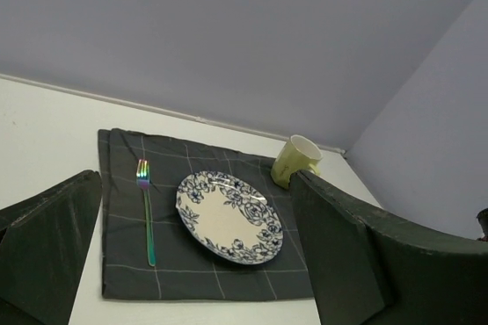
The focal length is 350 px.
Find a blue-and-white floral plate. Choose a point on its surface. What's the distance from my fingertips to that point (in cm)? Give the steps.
Where the fingertips would meet: at (195, 175), depth ~ 14.9 cm
Blue-and-white floral plate: at (222, 211), depth ~ 64.4 cm
Forward = object depth - fingertip depth = 64.4 - 14.9 = 49.5 cm
Right of the fingertips ~ 3.2 cm
Down from the fingertips ~ 12.2 cm
Straight-line distance = sqrt(forward**2 + right**2 + down**2) = sqrt(49.5**2 + 3.2**2 + 12.2**2) = 51.1 cm
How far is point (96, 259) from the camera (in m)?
0.470
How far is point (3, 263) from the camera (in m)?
0.080
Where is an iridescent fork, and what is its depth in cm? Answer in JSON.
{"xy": [142, 171], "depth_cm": 63.8}
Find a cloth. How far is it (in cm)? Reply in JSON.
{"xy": [187, 272], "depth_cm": 51.1}
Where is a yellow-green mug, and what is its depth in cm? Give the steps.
Location: (299, 154)
Edges: (285, 187), (313, 142)
Apparent span = sqrt((313 - 285)**2 + (187 - 142)**2) = 53 px
Real span ~ 12.2 cm
Depth = focal length * real span / apparent span = 350 * 12.2 / 53 = 80.6 cm
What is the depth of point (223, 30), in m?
0.775
